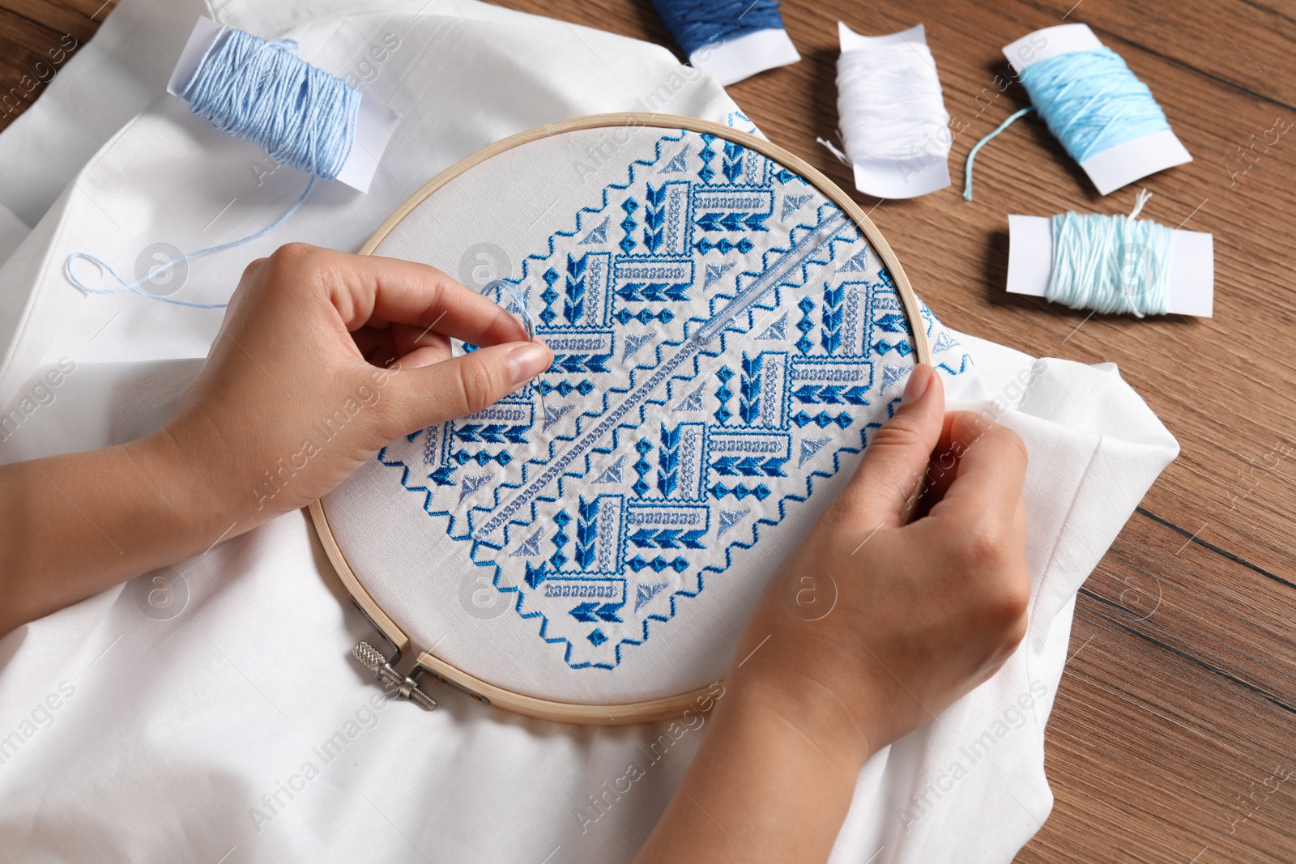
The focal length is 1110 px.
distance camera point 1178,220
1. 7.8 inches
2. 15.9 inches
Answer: 2. 15.9 inches
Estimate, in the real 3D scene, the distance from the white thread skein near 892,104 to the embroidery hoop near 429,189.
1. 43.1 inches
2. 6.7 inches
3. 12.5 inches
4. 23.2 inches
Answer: 2. 6.7 inches
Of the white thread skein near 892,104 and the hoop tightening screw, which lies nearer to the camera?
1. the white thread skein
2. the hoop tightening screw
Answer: 2. the hoop tightening screw
